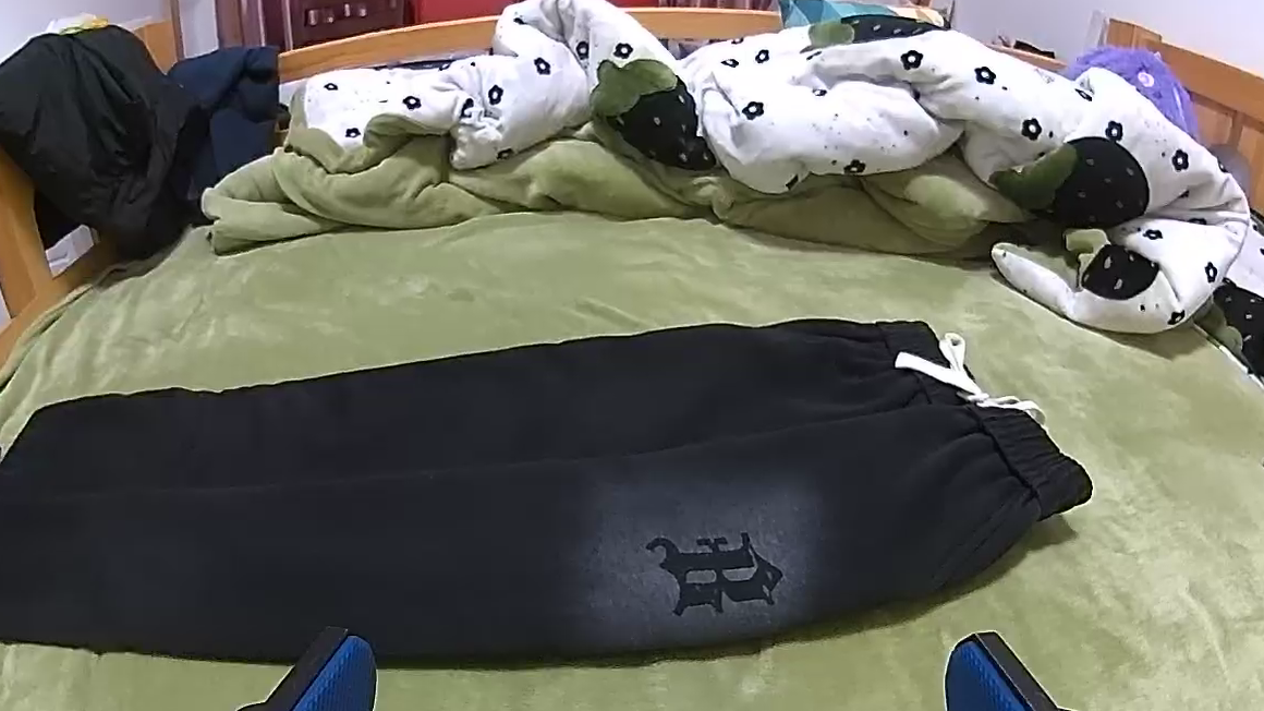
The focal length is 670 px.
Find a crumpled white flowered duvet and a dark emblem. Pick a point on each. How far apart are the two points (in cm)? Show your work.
Crumpled white flowered duvet: at (867, 127), depth ≈ 68.3 cm
Dark emblem: at (720, 568), depth ≈ 37.4 cm
Gap in the image plane ≈ 47.6 cm
Depth gap = 68.3 − 37.4 = 30.9 cm
Straight-line distance = √(gap in the image plane² + depth gap²) = √(47.6² + 30.9²) = 56.8 cm
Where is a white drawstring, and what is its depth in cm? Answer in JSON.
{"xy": [955, 372], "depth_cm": 49.9}
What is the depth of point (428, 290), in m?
0.690
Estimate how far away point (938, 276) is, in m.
0.745
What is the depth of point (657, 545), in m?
0.385
